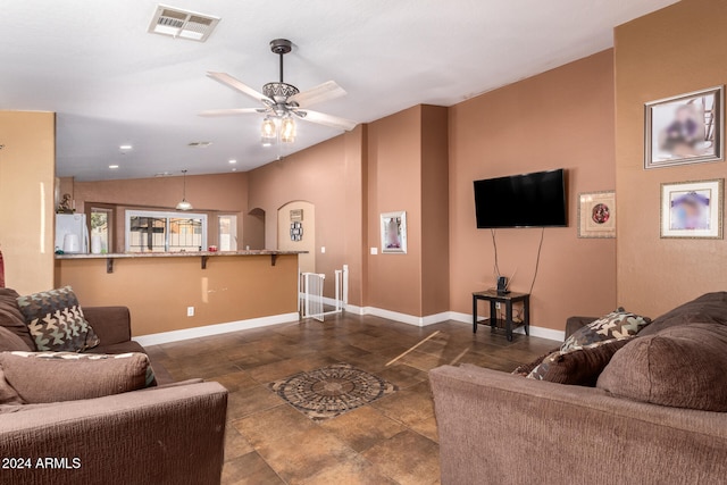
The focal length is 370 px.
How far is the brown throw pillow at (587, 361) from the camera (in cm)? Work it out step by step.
Endpoints: (527, 376), (633, 338)
Real span ≈ 37.9 cm
Apparent span = √((633 − 527)² + (376 − 338)²) = 113 px
Distance from the camera = focal length × real span / apparent span = 370 × 37.9 / 113 = 124.1 cm
